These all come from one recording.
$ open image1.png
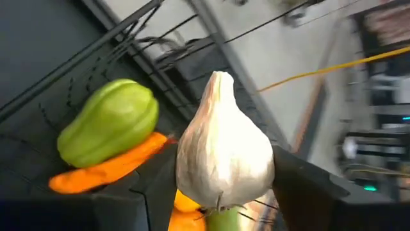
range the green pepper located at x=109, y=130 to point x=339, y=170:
172.1 in
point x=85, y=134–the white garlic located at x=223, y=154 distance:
6.0 in
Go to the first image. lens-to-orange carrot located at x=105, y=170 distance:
8.0 in
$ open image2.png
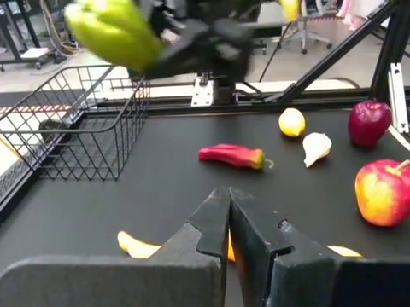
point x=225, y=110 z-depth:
26.5 in
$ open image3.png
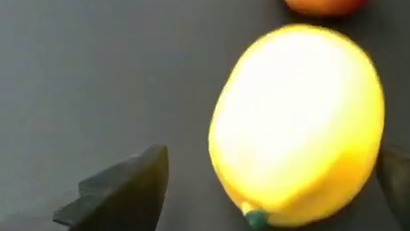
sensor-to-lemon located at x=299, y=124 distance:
3.5 in
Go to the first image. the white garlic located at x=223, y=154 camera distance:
3.5 in
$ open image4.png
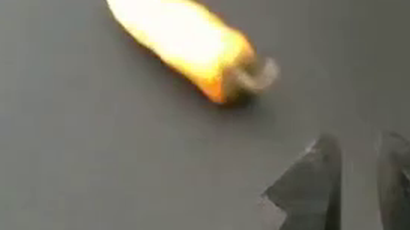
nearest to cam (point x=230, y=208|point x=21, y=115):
point x=230, y=208
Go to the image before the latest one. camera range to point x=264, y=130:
3.6 in
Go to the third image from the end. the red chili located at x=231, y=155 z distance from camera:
19.7 in
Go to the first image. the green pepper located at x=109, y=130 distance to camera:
7.6 in
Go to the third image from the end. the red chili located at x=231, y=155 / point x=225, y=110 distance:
8.1 in
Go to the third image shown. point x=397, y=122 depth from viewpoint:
5.3 in
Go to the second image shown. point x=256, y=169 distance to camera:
19.8 in
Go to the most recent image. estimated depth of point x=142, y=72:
11.1 in
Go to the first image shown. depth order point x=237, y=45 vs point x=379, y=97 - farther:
point x=379, y=97
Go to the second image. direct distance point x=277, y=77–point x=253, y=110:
100.7 in
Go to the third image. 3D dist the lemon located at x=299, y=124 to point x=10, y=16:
6.3 in
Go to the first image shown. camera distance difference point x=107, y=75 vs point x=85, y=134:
2.1 in
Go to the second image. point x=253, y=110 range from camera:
26.5 in
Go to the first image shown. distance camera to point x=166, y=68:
10.5 in
